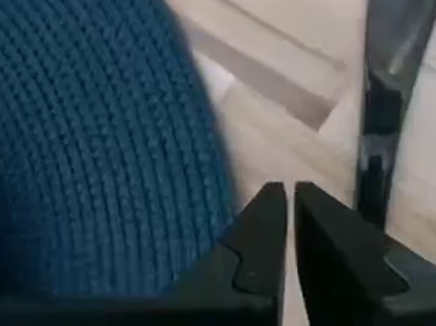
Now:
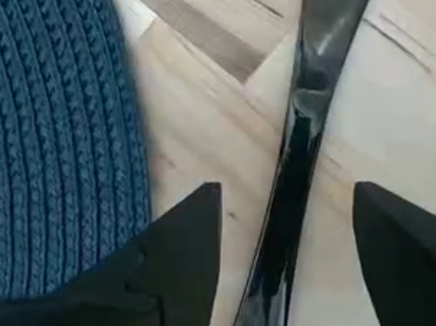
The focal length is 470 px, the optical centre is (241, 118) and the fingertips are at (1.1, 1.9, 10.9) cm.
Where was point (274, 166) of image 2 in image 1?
[353, 204]
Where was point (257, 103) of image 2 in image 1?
[331, 148]
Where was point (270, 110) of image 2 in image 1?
[344, 154]
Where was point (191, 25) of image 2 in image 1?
[265, 84]
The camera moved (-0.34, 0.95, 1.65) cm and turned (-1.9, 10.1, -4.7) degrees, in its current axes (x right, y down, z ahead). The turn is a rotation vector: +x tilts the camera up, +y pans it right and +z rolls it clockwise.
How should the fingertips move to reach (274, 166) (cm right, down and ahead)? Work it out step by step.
Same point in image 1: (353, 204)
Lens distortion: small
Corrected for the turn = (353, 204) rotated by (1.9, -10.1, 4.7) degrees = (261, 191)
Disparity in y = 191 - 166 = 25 px
Pixels from centre = 191 - 118 = 73 px
Depth = (focal length * move down - pixels from centre * move ahead) / disparity = (470 * 0.95 - 73 * 1.65) / 25 = (446.5 - 120.45) / 25 = 326.05 / 25 = 13.0 cm
Right of the camera = (x - centre x) * depth / focal length = (274 - 241) * 13.0 / 470 = 0.9 cm
Down from the camera = (y - centre y) * depth / focal length = (166 - 118) * 13.0 / 470 = 1.3 cm
Offset = (right, down, depth) - fingertips = (0.9, 1.3, 13.0) - (1.1, 1.9, 10.9) = (-0.2, -0.6, 2.1) cm
If I closed now, would that point be between the fingertips? no
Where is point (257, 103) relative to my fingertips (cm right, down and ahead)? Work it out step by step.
Same point in image 1: (331, 148)
Lens distortion: small
Corrected for the turn = (331, 148) rotated by (1.9, -10.1, 4.7) degrees = (245, 136)
Disparity in y = 136 - 103 = 33 px
Pixels from centre = 136 - 118 = 18 px
Depth = (focal length * move down - pixels from centre * move ahead) / disparity = (470 * 0.95 - 18 * 1.65) / 33 = (446.5 - 29.7) / 33 = 416.8 / 33 = 12.6 cm
Right of the camera = (x - centre x) * depth / focal length = (257 - 241) * 12.6 / 470 = 0.4 cm
Down from the camera = (y - centre y) * depth / focal length = (103 - 118) * 12.6 / 470 = -0.4 cm
Offset = (right, down, depth) - fingertips = (0.4, -0.4, 12.6) - (1.1, 1.9, 10.9) = (-0.7, -2.3, 1.7) cm
If I closed now, would that point be between the fingertips? no
